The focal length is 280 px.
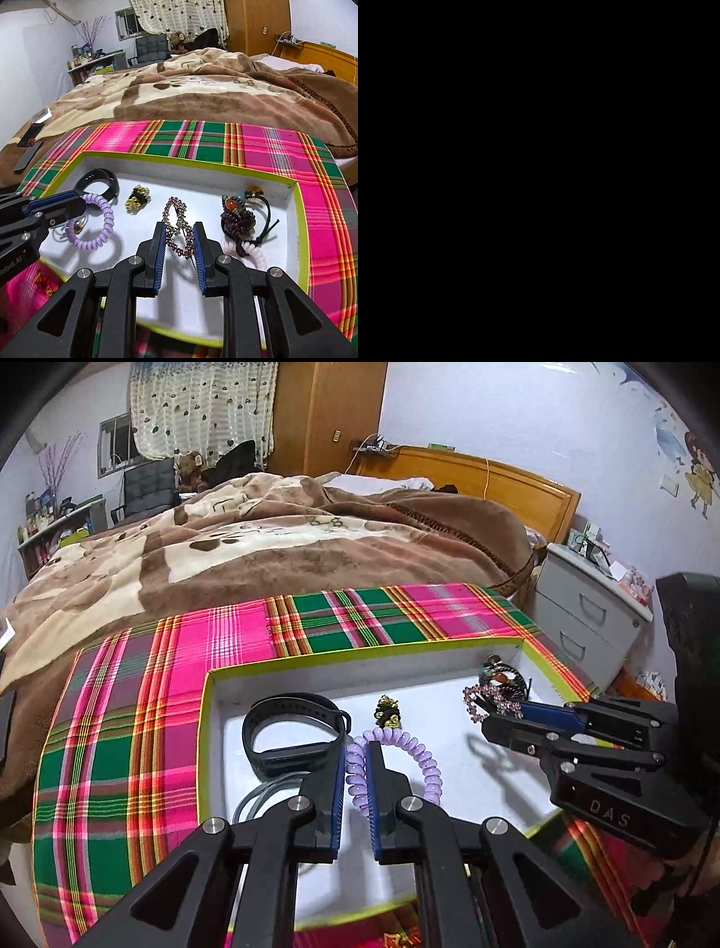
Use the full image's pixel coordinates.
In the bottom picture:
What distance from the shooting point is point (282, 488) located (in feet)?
3.12

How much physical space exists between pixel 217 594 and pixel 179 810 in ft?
1.24

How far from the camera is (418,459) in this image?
4.025 feet

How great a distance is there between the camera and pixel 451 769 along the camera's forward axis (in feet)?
0.55

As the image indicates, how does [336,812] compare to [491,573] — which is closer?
[336,812]

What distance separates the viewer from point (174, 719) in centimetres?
16.7

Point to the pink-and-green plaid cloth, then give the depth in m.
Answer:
(135, 723), 0.158 m

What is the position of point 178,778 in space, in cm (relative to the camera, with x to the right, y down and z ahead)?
(-11.1, 6.3, 13.8)

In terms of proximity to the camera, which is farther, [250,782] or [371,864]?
[250,782]

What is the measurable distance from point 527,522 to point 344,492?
85.6 centimetres

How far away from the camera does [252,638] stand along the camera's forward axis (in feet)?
0.79

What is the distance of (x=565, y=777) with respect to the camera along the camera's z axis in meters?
0.08

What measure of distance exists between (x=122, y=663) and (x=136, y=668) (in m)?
0.03

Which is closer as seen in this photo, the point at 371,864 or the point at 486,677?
the point at 371,864

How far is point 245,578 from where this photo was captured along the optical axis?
45.2 cm

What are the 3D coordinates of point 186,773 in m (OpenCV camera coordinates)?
(-0.107, 0.060, 0.142)

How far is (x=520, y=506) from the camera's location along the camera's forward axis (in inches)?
35.70

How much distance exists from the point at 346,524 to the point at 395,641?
0.68 m
